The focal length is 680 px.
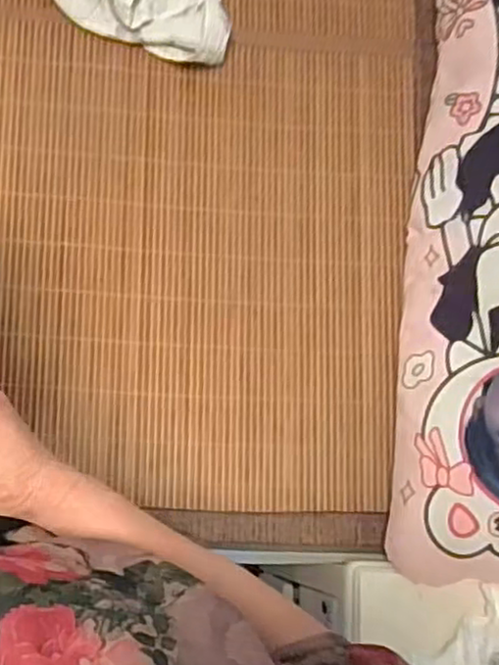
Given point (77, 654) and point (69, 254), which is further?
point (69, 254)

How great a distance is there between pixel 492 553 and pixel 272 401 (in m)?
0.33

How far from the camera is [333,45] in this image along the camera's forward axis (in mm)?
1114

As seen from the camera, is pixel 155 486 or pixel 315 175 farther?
pixel 315 175

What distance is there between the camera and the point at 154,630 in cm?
29.6

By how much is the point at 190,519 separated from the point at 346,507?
0.21 meters

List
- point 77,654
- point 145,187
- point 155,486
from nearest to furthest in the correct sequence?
point 77,654, point 155,486, point 145,187

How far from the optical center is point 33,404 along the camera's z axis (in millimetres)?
868

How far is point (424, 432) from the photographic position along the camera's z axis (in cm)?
91.1

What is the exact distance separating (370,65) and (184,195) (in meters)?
0.36

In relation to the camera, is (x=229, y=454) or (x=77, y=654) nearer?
(x=77, y=654)

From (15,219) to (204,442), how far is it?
0.41m

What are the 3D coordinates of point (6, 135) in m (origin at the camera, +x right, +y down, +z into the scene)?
(-0.348, -0.274, 0.951)

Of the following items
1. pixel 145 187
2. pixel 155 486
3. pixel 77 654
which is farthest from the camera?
pixel 145 187

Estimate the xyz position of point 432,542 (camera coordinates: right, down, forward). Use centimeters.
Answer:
(21.8, 26.3, 86.4)

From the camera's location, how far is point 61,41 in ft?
3.28

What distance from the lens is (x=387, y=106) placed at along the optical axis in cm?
110.6

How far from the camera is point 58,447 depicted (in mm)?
858

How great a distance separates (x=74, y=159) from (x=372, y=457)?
23.06 inches

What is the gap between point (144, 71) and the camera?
1.02 meters

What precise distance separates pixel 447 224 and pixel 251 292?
28.0cm

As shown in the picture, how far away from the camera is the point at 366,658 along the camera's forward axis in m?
0.39

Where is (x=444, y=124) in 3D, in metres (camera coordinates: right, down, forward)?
(0.258, -0.281, 1.048)
